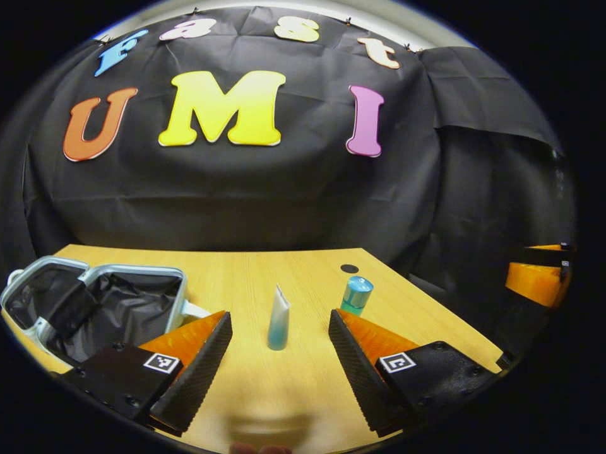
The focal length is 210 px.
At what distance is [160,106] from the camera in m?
0.380

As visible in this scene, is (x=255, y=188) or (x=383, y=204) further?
(x=383, y=204)

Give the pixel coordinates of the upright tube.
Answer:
(279, 318)

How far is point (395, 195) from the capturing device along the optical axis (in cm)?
70.9

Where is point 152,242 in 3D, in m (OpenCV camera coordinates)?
(-0.467, 0.053, 0.502)

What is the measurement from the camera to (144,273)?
296 mm

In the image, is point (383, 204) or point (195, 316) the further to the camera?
point (383, 204)

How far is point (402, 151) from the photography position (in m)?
0.661

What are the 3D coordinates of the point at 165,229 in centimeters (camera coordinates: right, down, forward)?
(-41.0, 0.8, 50.7)

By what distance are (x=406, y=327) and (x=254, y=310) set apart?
308mm

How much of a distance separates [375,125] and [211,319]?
29.29 inches

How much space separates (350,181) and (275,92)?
40.3 cm

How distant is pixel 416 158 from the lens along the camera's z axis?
689 millimetres

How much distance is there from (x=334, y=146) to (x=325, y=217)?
0.260 m

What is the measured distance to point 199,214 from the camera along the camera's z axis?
52.8cm

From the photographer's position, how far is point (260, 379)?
0.633 feet

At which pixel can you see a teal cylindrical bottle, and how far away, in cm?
(356, 295), 23.4 cm

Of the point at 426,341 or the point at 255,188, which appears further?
the point at 255,188

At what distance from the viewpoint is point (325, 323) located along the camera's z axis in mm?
334

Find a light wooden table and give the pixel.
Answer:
[261, 391]
